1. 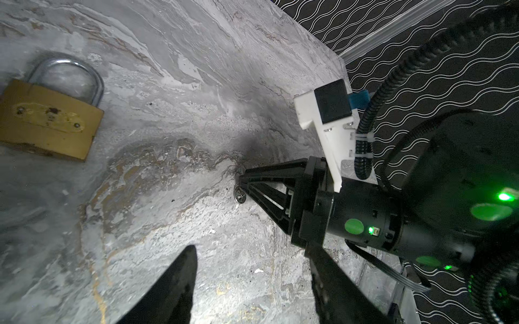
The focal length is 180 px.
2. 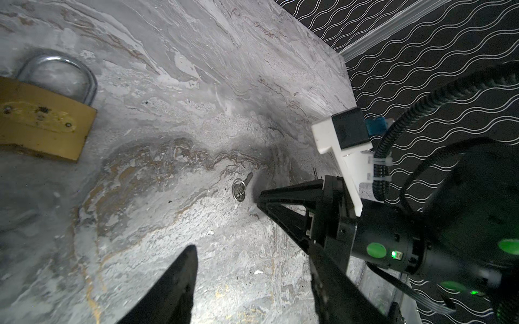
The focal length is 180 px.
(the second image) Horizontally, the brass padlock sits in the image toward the left.
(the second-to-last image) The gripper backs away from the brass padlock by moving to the right.
